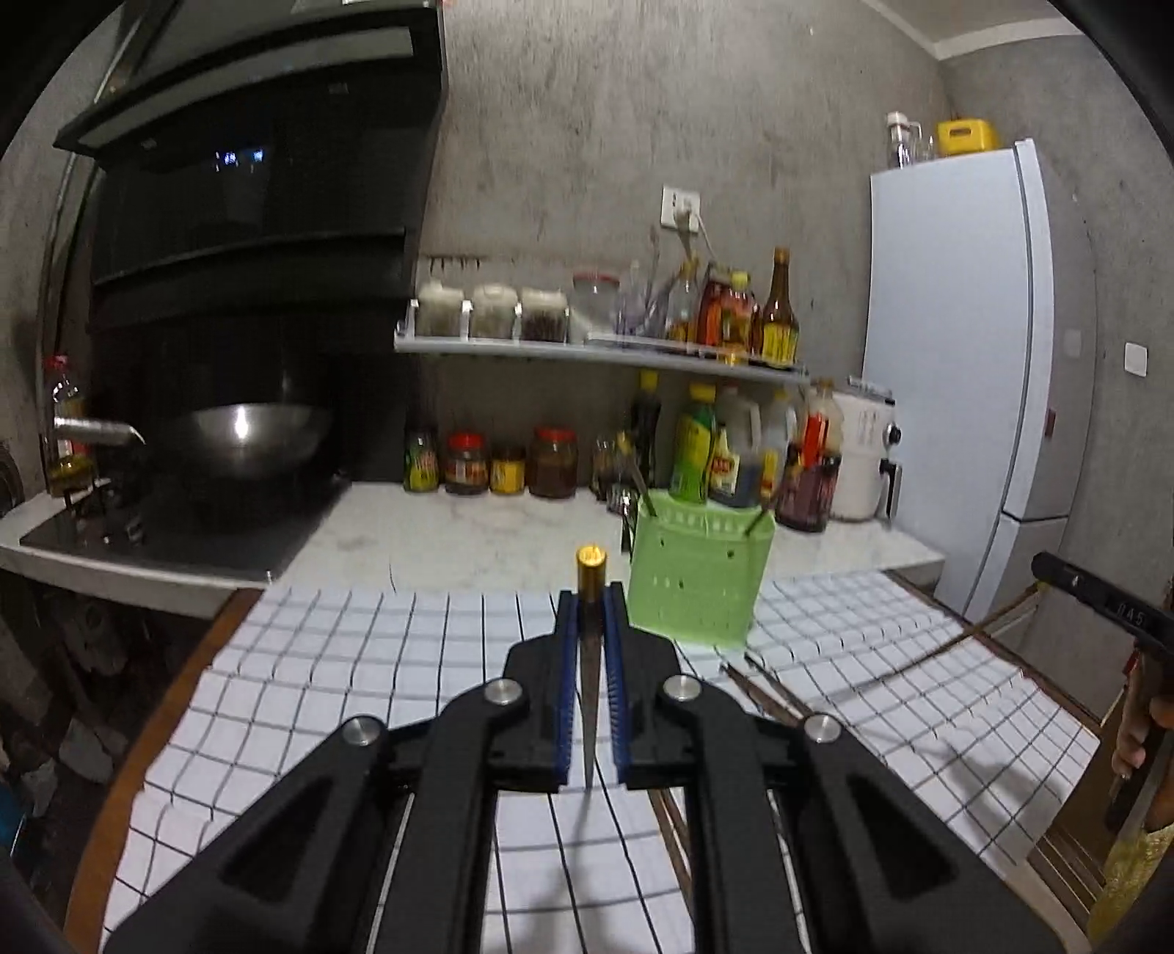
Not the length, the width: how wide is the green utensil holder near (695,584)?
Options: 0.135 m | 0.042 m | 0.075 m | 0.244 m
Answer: 0.135 m
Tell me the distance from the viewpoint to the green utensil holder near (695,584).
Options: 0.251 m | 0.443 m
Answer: 0.443 m
